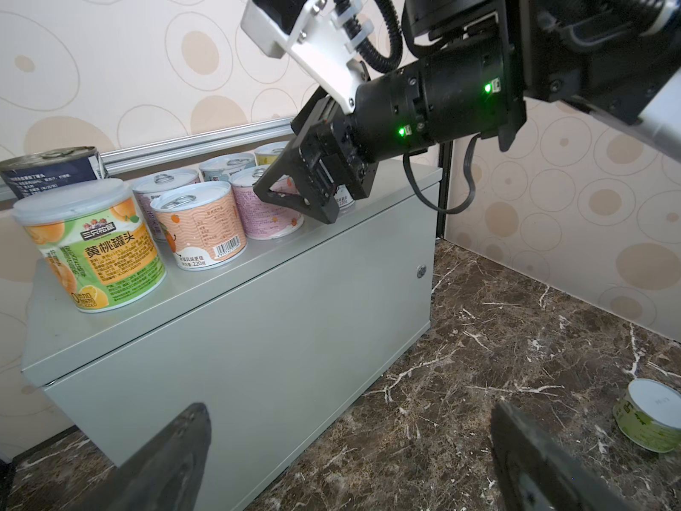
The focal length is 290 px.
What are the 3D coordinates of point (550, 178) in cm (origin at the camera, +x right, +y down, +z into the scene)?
(53.8, -18.3, 70.7)

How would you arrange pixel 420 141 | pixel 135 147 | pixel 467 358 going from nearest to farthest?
pixel 420 141, pixel 135 147, pixel 467 358

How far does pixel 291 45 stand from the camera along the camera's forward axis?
192 millimetres

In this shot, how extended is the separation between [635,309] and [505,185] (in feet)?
1.349

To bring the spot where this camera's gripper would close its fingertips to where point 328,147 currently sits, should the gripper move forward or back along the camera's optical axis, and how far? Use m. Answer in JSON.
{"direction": "forward", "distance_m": 0.112}

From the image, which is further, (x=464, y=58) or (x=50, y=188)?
(x=50, y=188)

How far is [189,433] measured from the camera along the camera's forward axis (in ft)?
0.274

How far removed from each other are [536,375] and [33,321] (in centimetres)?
71.6

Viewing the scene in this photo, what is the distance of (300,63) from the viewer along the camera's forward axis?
0.642 ft

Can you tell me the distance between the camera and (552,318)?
64.0cm

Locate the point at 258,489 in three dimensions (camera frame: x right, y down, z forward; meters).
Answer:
(-0.121, 0.325, 0.429)

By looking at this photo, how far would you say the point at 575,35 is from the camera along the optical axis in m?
0.146

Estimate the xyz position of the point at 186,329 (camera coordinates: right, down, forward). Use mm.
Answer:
(-147, 66, 279)

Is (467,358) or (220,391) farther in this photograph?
(467,358)

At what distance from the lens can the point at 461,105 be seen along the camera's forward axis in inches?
7.21

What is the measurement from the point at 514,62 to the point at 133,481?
24.7 cm

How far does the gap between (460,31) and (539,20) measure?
44 mm

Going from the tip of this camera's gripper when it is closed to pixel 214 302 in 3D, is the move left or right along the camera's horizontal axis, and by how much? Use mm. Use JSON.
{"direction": "left", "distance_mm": 128}

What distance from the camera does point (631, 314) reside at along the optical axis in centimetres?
66.2

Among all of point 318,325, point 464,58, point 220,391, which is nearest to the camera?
point 464,58

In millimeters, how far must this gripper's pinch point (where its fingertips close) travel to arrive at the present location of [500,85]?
191

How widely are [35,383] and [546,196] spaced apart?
0.949 m

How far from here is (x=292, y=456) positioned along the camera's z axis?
1.507 feet

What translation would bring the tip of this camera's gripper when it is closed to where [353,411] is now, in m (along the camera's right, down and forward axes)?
(0.023, 0.216, 0.429)

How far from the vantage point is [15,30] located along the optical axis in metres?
0.381

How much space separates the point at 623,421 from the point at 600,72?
1.755 ft
